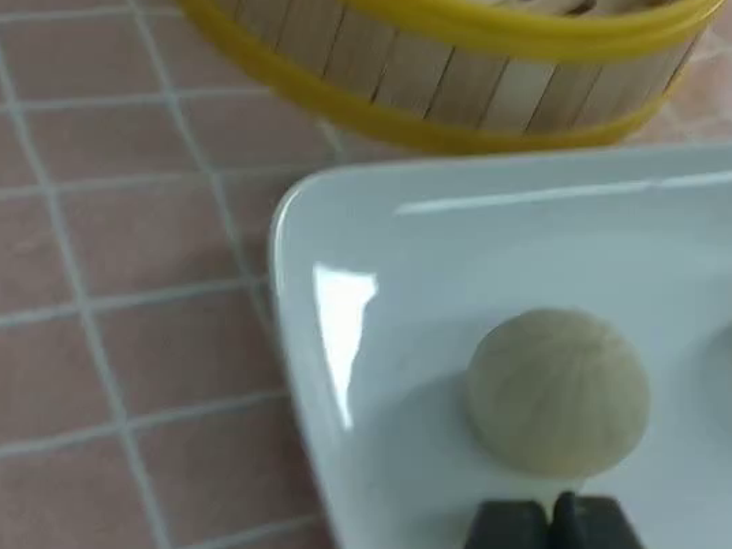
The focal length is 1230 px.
(1) quick q: pixel (59, 432) under 10 cm from the cam?
Solution: No
(2) What depth does the camera see pixel (288, 189) at? Reply in plain English.
Solution: Looks like 40.2 cm.
(3) does the camera sit more than 30 cm from pixel (363, 190)
Solution: Yes
(4) Estimate the camera's range to pixel (664, 406). Reply in plain English.
Solution: 38.2 cm from the camera.
(5) Does the gap between the lens and pixel (22, 142) exceed 30 cm?
Solution: Yes
(6) What is the distance between pixel (288, 189) and pixel (59, 432), measured point to point? Reply in plain English.
Solution: It's about 11.3 cm.
